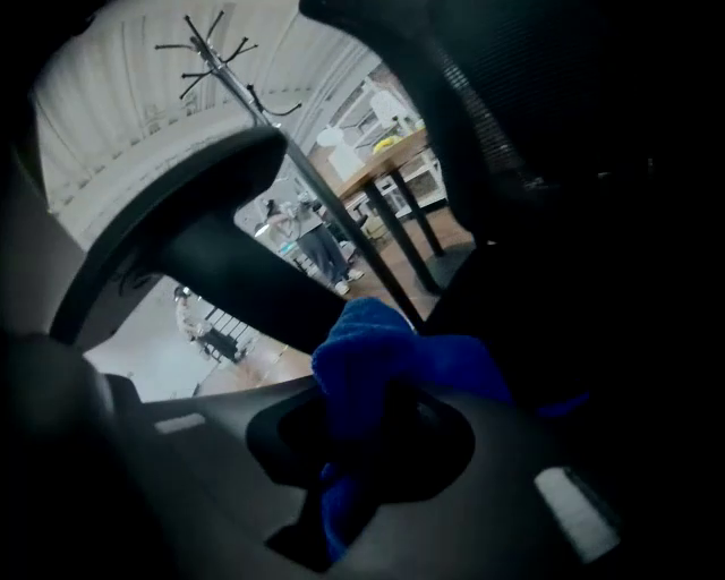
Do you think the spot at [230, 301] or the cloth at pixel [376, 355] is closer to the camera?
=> The cloth at pixel [376, 355].
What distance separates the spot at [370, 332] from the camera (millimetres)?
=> Roughly 83 millimetres.
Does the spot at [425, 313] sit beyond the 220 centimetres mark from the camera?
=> No.
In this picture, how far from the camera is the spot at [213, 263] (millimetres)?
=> Roughly 97 millimetres.
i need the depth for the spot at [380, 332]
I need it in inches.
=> Roughly 3 inches.
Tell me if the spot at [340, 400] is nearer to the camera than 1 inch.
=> No.
